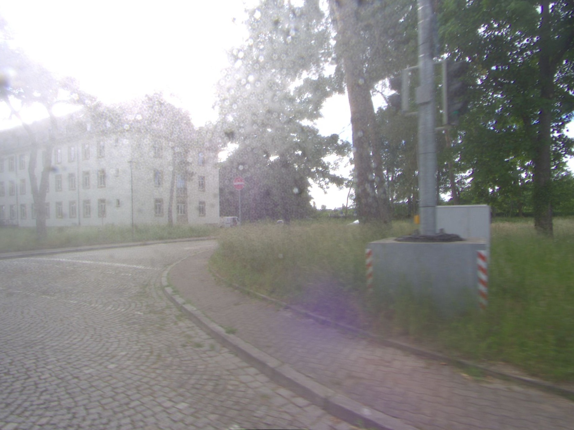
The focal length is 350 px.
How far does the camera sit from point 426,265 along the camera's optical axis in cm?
449

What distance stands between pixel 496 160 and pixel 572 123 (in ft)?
10.1

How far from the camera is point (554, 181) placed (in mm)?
14414

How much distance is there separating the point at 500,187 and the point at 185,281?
45.9ft

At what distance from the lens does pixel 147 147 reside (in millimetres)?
42039

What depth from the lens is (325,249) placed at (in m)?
6.30

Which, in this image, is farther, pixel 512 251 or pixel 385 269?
pixel 512 251

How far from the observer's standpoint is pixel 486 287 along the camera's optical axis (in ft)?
13.7

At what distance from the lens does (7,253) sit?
1622 centimetres

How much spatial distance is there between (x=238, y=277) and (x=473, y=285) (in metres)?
4.83

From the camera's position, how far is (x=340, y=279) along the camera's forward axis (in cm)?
518

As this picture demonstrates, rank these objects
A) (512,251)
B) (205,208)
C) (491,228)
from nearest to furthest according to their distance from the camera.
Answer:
(491,228)
(512,251)
(205,208)

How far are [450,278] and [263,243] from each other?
456 cm

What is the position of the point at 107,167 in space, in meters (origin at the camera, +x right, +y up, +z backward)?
(-21.81, 5.61, -41.85)

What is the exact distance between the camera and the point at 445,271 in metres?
4.39

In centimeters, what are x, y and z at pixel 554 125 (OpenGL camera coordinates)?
(1123, 361, -1551)

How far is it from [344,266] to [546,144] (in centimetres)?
1263

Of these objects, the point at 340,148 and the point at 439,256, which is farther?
the point at 340,148

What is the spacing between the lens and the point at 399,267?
435cm

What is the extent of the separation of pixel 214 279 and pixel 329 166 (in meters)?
13.6

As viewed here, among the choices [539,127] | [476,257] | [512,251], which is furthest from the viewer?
[539,127]

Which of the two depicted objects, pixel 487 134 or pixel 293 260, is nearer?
pixel 293 260

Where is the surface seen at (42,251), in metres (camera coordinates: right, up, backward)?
(-12.51, -1.77, -17.39)
